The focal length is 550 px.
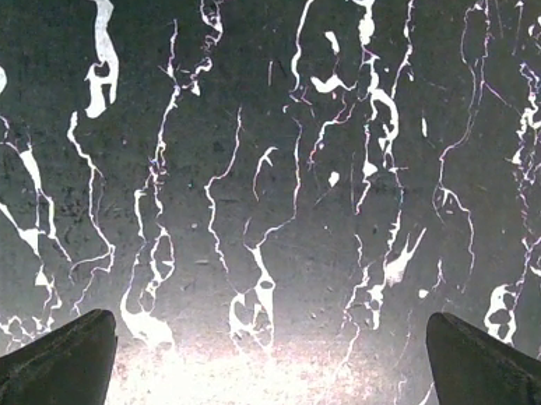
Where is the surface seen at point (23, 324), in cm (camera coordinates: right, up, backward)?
(-11.5, -5.7, -25.1)

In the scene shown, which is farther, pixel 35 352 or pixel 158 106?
pixel 158 106

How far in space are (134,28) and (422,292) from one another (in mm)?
209

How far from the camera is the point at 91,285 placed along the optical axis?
0.258m

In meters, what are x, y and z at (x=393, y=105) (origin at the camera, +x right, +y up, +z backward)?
(0.065, 0.051, -0.296)

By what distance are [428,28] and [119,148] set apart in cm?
17.1

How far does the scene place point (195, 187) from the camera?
10.55 inches

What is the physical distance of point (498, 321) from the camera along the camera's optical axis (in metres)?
0.339

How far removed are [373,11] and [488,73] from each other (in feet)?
0.256

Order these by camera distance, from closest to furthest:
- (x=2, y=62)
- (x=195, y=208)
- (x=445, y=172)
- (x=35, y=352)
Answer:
(x=35, y=352) → (x=2, y=62) → (x=195, y=208) → (x=445, y=172)

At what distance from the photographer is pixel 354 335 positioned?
0.307 metres

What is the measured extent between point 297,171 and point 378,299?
0.293 ft

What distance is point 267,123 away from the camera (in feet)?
0.904

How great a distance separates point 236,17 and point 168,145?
0.068 meters

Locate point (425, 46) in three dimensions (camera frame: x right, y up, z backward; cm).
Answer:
(8.2, 8.2, -29.7)

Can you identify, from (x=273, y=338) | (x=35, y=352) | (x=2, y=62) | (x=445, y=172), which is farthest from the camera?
(x=445, y=172)

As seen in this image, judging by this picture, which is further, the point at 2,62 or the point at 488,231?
the point at 488,231

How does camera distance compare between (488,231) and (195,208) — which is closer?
(195,208)

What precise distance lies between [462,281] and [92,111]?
227mm

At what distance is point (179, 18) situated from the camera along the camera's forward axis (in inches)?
10.10

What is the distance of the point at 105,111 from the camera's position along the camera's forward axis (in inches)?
9.89

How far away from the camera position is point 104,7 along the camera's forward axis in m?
0.246

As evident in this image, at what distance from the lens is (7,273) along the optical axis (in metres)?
0.246
